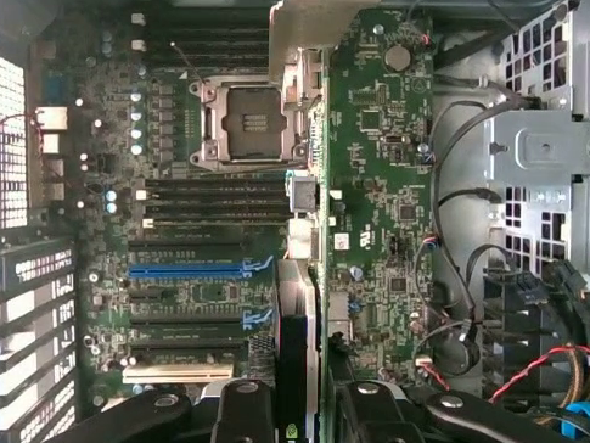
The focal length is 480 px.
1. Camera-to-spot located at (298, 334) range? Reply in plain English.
I'd estimate 0.132 m.
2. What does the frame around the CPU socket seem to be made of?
Silvery metal
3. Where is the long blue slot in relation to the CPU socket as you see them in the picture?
The blue slot is below the CPU socket and a little to its left.
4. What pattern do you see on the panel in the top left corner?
It has a grid of small bright openings.
